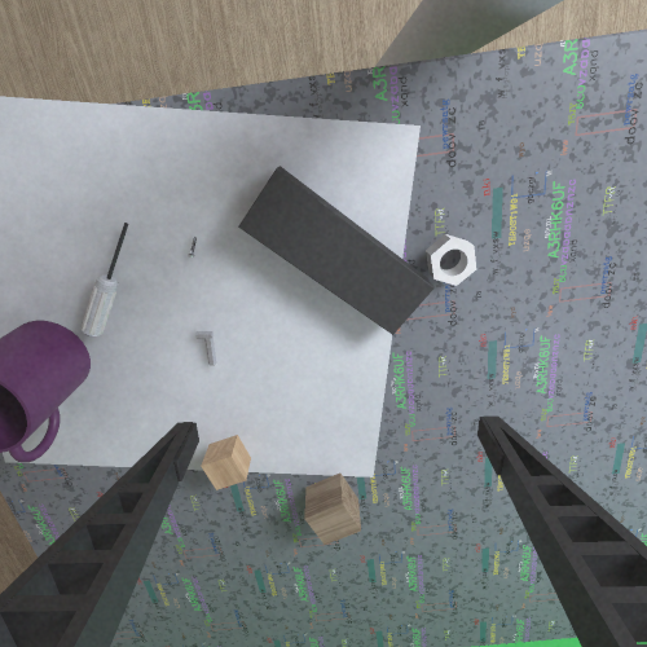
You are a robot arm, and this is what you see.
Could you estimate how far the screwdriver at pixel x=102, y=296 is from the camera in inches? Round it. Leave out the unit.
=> 15
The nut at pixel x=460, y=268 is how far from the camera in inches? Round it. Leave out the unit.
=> 15
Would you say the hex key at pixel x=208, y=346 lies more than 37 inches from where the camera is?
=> No
